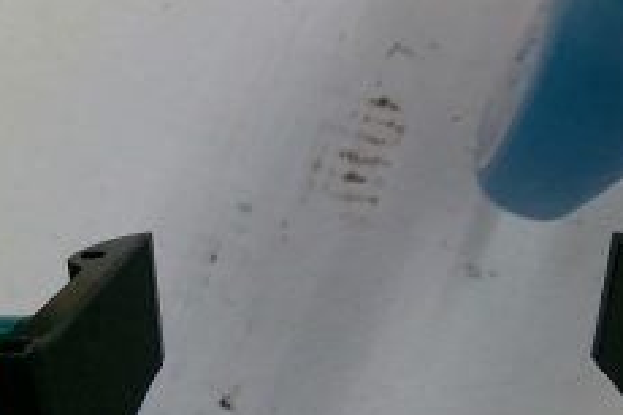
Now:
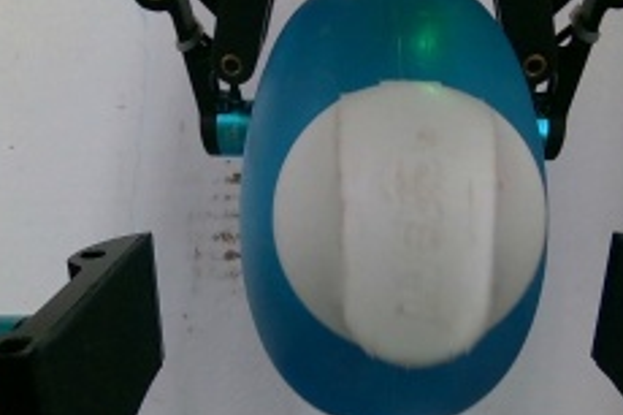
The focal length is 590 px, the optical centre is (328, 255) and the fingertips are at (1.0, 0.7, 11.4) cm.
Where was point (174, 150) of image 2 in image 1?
[327, 56]
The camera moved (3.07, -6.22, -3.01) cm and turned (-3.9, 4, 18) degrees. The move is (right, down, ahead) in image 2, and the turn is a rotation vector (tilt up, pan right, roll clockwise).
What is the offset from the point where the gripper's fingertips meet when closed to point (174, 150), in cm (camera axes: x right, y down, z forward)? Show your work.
Match in image 1: (327, 56)
Lens distortion: small
Corrected for the turn = (327, 56) rotated by (3.9, -4, -18) degrees = (216, 26)
Disparity in y = 26 - 150 = -124 px
Pixels from centre = 26 - 255 = -229 px
Depth = (focal length · move down - pixels from centre · move ahead) / disparity = (590 · (-6.22) - (-229) · (-3.01)) / (-124) = (-3669.8 - 689.29) / (-124) = -4359.09 / (-124) = 35.2 cm
Right of the camera = (x - centre x) · depth / focal length = (174 - 328) · 35.2 / 590 = -9.2 cm
Down from the camera = (y - centre y) · depth / focal length = (150 - 255) · 35.2 / 590 = -6.3 cm
Offset = (right, down, depth) - fingertips = (-9.2, -6.3, 35.2) - (1.0, 0.7, 11.4) = (-10.2, -7.0, 23.8) cm
Would closing now pinch that exact spot? no
